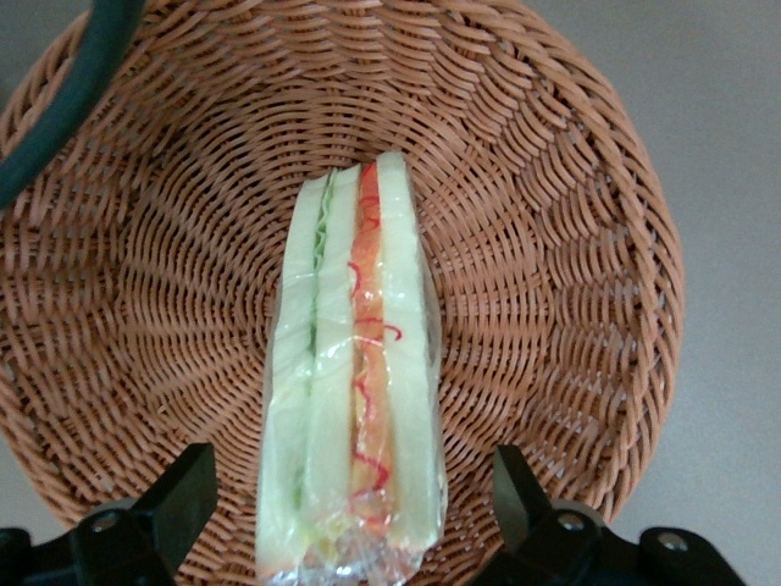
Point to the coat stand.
No coat stand visible.

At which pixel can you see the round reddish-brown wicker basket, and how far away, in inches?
[550, 245], 8.5 inches

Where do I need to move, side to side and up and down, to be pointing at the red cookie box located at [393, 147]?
No red cookie box in this image.

